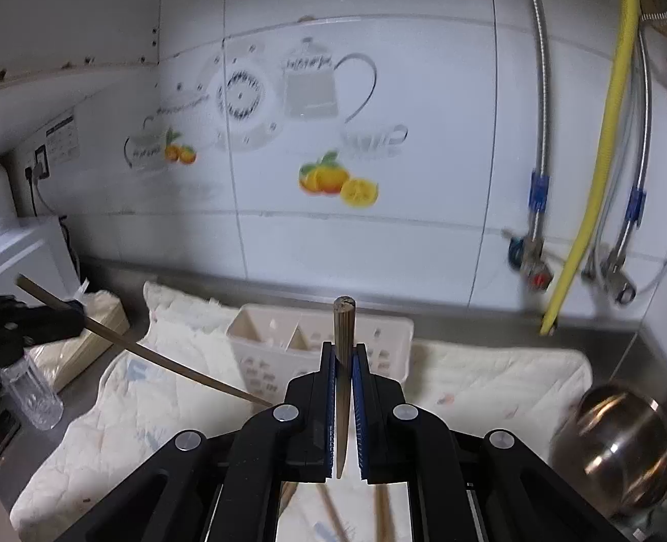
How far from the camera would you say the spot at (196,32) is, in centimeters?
30.9 centimeters.
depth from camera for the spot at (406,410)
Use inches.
3.2 inches.
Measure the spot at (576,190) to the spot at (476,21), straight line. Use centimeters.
22.8 centimeters.
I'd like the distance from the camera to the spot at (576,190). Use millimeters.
283 millimeters.
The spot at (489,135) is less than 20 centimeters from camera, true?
No.
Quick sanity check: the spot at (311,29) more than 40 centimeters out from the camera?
No.
